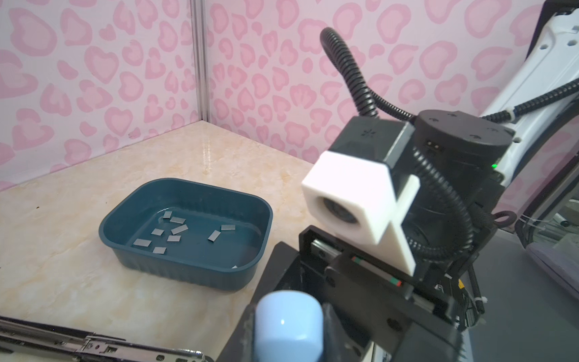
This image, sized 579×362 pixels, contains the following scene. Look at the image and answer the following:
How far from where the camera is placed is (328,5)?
58.1cm

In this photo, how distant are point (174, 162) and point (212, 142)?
5.85 inches

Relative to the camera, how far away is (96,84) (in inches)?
21.69

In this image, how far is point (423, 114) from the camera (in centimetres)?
17.2

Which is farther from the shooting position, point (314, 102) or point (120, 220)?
point (314, 102)

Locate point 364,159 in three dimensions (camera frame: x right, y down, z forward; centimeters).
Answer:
(3.0, -0.8, 9.3)

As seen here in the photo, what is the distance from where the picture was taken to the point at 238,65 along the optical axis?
0.754 metres

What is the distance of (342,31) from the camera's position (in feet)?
1.937

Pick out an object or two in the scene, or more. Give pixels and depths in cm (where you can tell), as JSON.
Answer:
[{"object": "ribbed black cable", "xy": [354, 80]}, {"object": "tray", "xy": [182, 271], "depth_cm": 31.4}, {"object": "opened blue stapler", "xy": [287, 325], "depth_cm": 7.1}]

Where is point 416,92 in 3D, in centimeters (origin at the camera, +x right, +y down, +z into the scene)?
(31.7, -20.5, 57.3)

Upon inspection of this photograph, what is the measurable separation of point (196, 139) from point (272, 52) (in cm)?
34.4

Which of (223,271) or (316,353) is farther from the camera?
(223,271)

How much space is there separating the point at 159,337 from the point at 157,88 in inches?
25.65

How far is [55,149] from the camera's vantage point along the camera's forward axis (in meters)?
0.515

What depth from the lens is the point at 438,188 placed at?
12.7 cm

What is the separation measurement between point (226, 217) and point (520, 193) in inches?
27.04

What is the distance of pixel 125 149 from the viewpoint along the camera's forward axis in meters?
0.610

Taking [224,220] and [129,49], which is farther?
[129,49]
